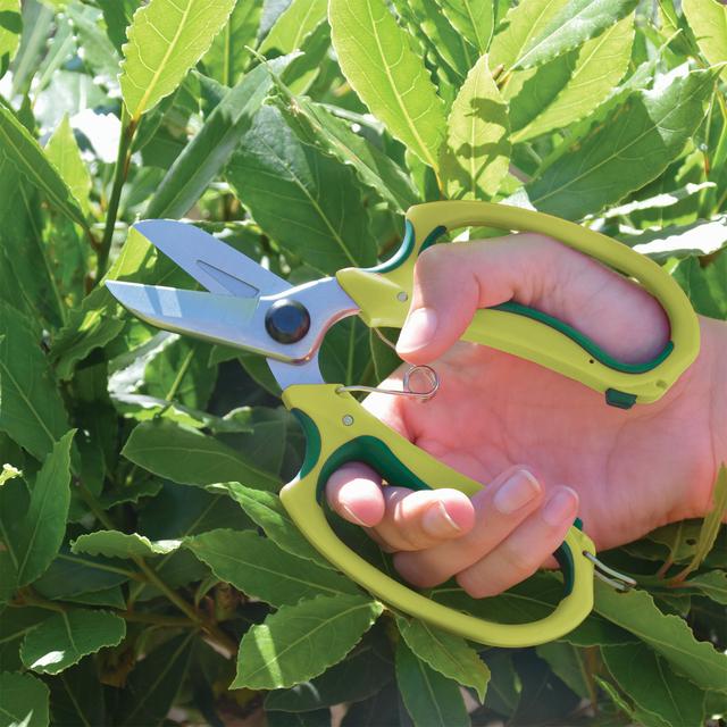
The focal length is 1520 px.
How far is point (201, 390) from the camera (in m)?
0.52
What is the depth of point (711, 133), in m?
0.50
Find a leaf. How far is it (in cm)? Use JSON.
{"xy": [624, 147], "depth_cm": 45.6}
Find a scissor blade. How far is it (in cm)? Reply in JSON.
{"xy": [194, 314], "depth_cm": 44.4}
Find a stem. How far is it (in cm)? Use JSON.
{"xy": [116, 187], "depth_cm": 47.5}
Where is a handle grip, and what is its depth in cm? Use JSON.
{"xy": [525, 320], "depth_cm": 46.1}
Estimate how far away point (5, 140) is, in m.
0.45
